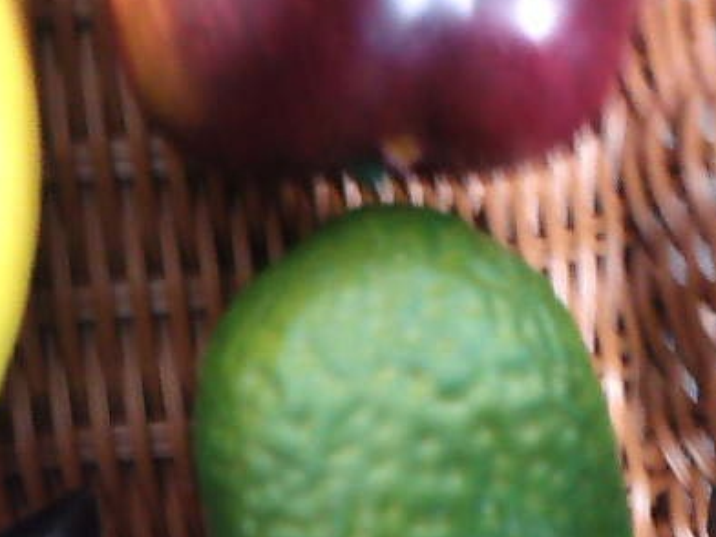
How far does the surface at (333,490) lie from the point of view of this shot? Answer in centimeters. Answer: Close to 8.9 centimeters.
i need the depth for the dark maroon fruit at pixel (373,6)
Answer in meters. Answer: Looks like 0.085 meters.
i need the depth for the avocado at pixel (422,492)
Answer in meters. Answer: I'd estimate 0.088 meters.
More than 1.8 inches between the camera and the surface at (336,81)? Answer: yes
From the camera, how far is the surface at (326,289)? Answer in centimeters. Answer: Roughly 9.5 centimeters from the viewpoint.
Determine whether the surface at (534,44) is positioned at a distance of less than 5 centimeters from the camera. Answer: no
